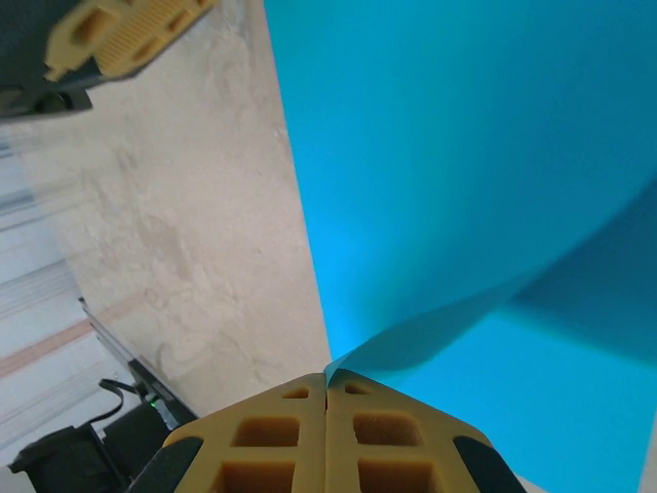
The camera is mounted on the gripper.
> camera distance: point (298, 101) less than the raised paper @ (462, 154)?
no
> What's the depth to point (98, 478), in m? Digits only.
0.370
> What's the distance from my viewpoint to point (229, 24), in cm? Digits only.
12.4
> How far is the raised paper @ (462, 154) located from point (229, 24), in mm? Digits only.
85
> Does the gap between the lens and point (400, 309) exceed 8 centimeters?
yes
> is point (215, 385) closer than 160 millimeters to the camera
no
